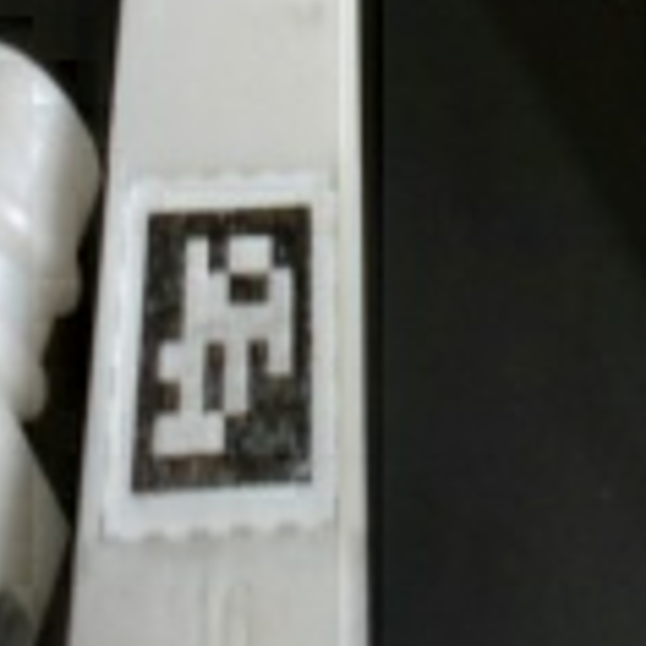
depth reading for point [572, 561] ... 12.0 centimetres
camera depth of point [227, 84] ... 10.6 centimetres
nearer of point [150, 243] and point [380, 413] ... Point [150, 243]
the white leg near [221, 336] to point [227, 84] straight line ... 2.0 centimetres
